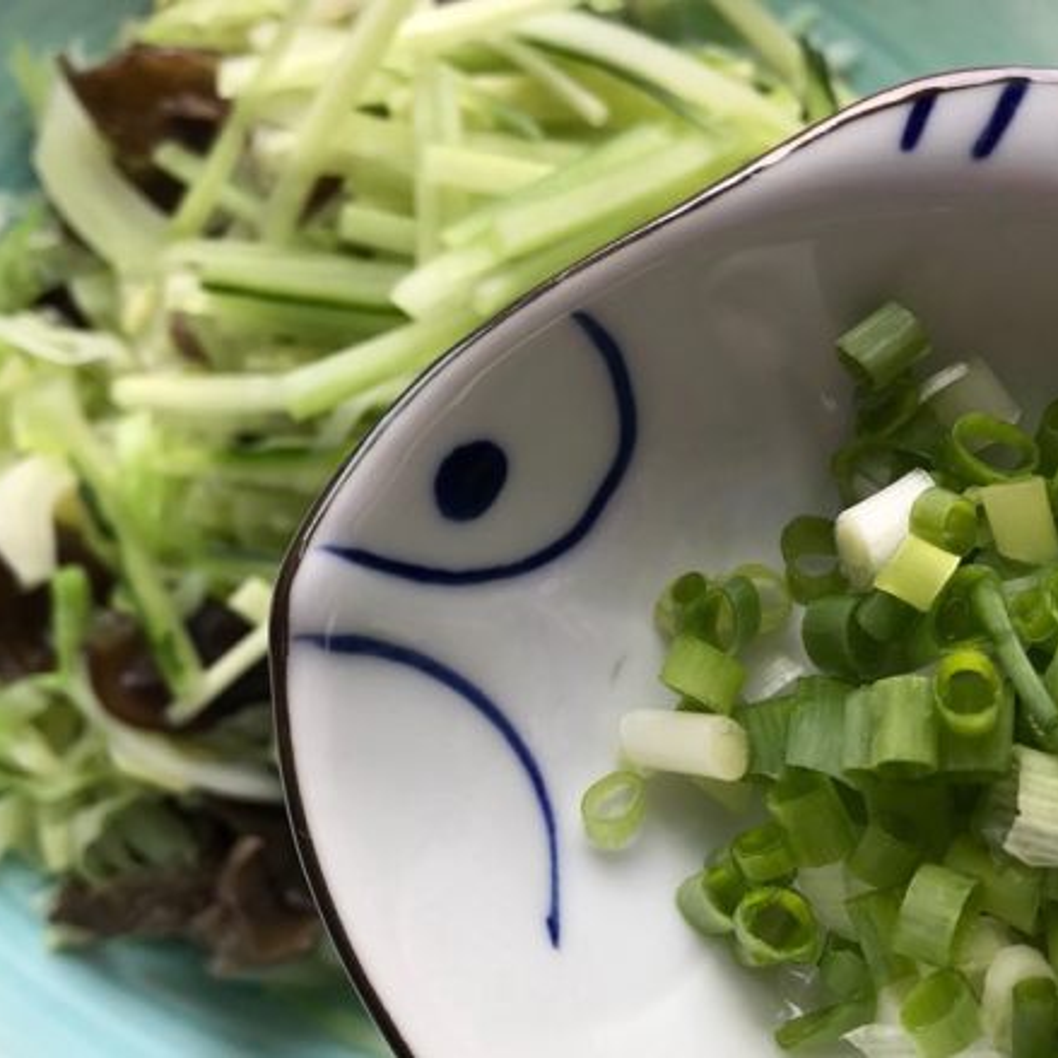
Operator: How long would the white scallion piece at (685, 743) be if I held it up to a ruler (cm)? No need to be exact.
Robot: 1 cm
